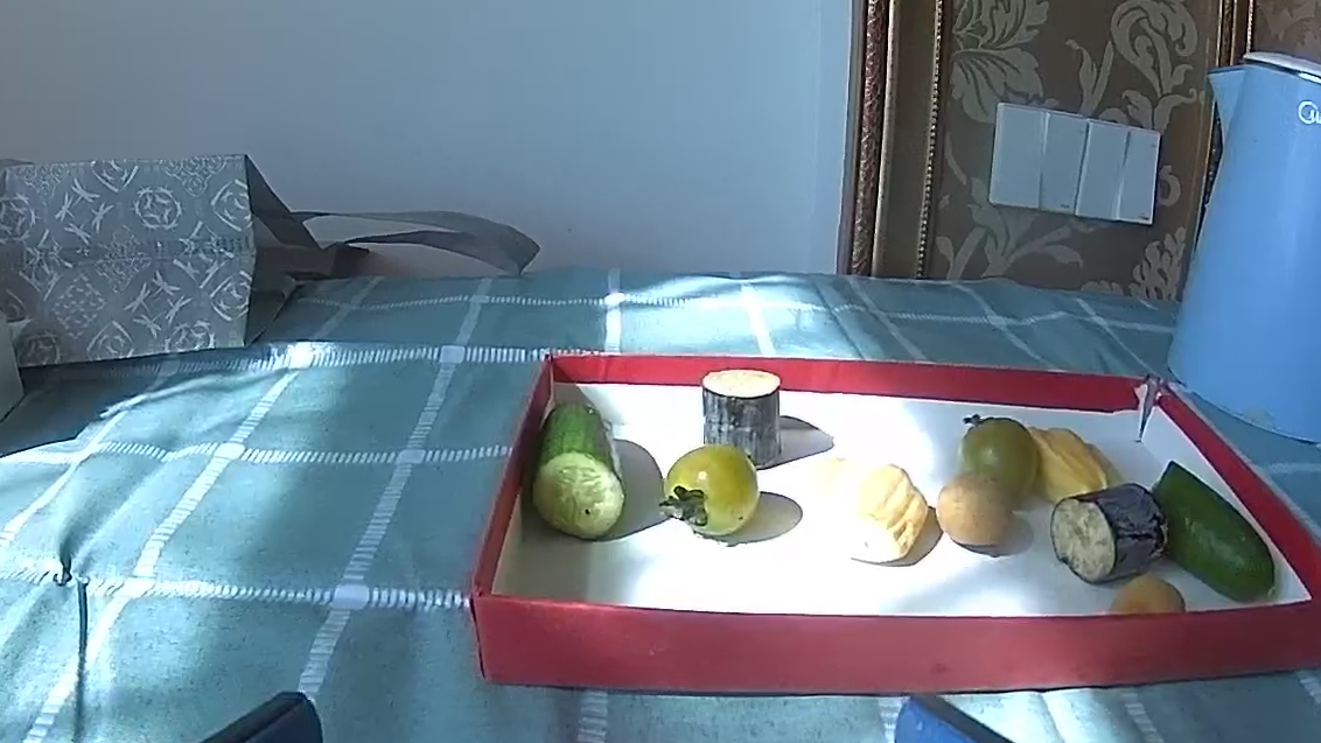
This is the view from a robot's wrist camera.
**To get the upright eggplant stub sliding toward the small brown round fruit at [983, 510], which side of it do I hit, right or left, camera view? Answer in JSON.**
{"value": "left"}

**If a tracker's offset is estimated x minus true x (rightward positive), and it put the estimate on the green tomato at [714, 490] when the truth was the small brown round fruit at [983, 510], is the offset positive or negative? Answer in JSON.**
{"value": "negative"}

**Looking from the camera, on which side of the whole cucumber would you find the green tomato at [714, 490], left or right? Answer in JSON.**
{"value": "left"}

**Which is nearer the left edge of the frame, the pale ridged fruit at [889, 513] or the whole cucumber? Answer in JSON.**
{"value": "the pale ridged fruit"}

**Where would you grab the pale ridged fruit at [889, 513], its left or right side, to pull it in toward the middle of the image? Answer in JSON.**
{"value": "left"}

